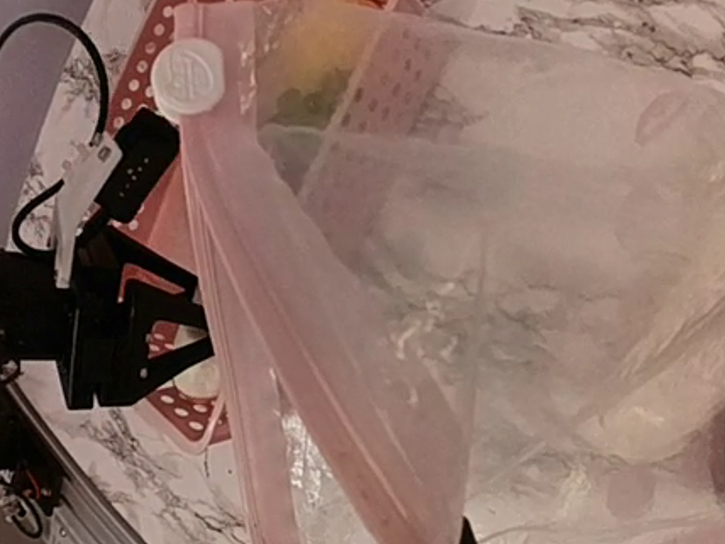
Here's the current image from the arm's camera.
The point at (649,49) appears at a camera distance of 28.2 centimeters.
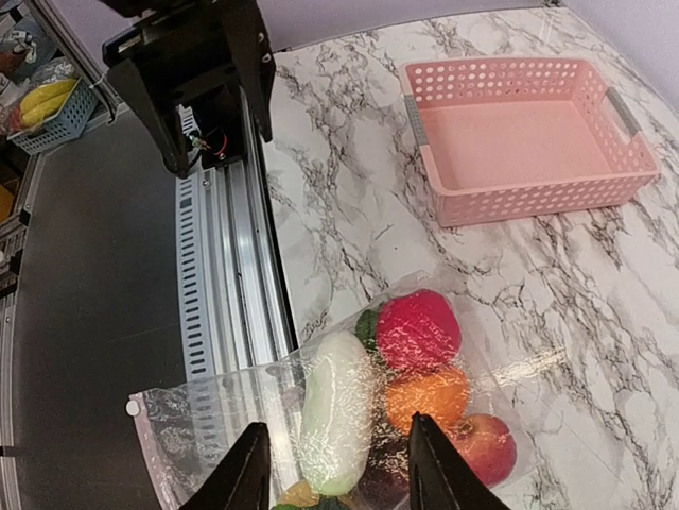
The point at (294,184) appears at a camera distance of 46.4 centimeters.
